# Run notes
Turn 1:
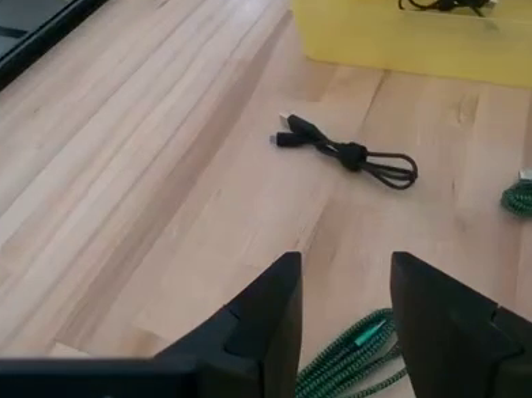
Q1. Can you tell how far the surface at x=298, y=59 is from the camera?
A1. 46.1 cm or so.

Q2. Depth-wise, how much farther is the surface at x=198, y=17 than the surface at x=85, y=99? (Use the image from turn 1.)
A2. It's 7.4 cm farther away.

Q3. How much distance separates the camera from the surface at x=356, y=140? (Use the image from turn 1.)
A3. Roughly 37.4 cm.

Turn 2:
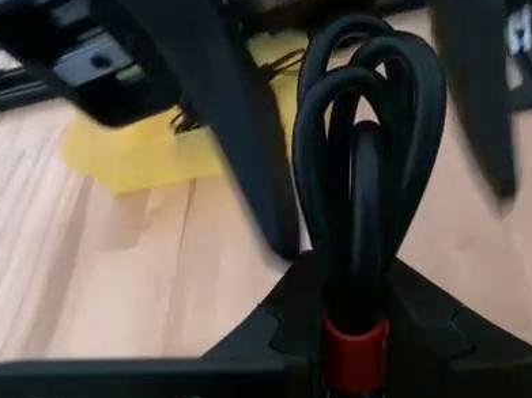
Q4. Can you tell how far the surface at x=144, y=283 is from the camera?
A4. Roughly 40.9 cm from the viewpoint.

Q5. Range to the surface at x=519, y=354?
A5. The camera is 5.6 cm from the surface at x=519, y=354.

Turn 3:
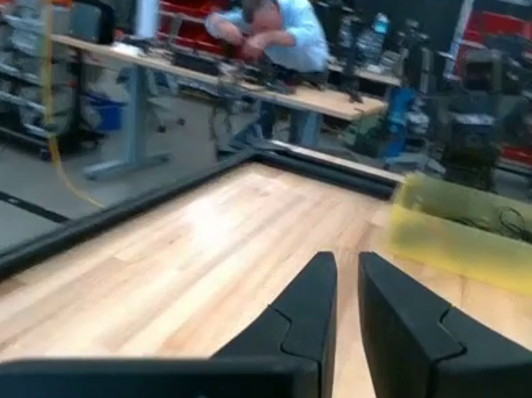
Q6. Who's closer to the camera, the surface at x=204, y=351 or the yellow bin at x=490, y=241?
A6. The closer one is the surface at x=204, y=351.

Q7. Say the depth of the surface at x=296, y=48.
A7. Roughly 239.3 cm from the viewpoint.

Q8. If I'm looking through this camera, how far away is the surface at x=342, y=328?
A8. Maybe 40.9 cm.

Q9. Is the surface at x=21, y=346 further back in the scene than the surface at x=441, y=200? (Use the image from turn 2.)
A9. Yes.

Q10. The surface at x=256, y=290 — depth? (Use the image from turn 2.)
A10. It's about 36.5 cm away.

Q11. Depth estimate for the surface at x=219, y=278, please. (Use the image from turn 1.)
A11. Depth: 31.3 cm.

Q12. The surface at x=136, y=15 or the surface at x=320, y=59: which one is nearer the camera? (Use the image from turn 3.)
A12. The surface at x=320, y=59, by the look of it.

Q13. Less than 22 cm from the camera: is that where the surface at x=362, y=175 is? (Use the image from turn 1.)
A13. No.

